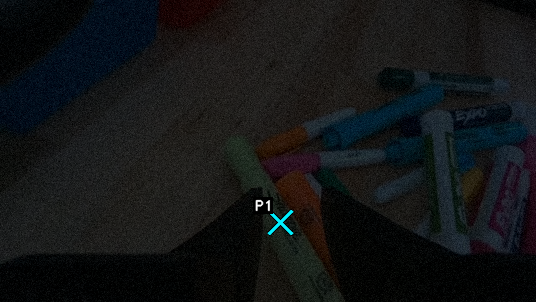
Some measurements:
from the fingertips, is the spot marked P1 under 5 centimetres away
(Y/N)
Y
